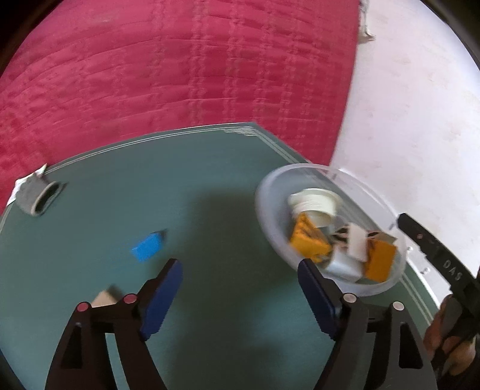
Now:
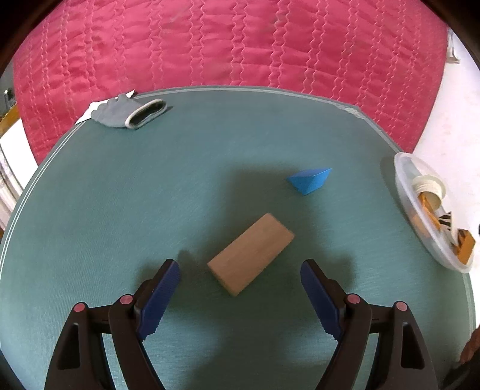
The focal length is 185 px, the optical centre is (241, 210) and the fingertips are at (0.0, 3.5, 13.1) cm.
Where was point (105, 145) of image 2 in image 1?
[22, 235]
